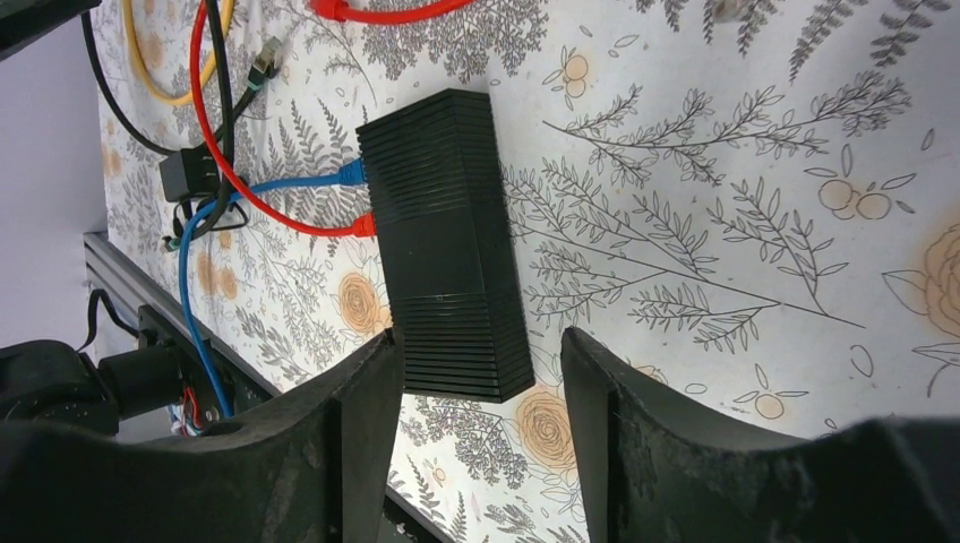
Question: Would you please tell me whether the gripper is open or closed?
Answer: The gripper is open.

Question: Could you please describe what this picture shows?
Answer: A black gripper is above a ridged black box with a red and a blue cable plugged into its side, with more cables nearby, all on a white surface with a floral and leaf pattern.

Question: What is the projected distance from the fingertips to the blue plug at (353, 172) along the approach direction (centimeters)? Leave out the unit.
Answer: 13.4

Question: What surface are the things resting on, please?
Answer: A white, floral-patterned covering

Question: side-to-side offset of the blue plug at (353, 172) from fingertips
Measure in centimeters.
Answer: 7.1 left

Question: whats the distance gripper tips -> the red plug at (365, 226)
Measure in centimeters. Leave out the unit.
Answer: 14.6

